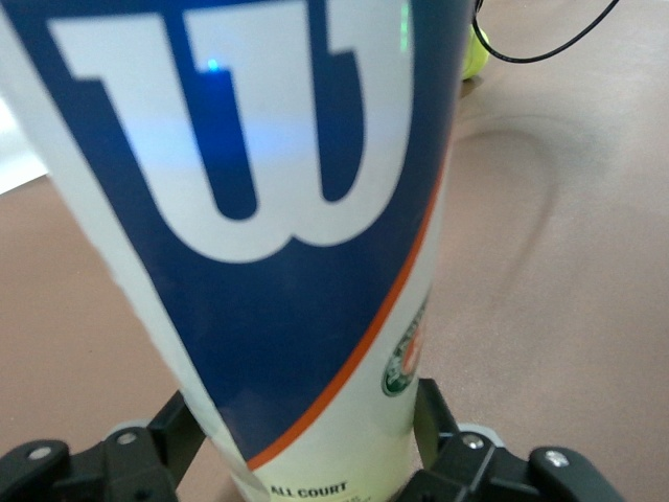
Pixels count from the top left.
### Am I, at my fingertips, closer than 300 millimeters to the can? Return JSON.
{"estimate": true}

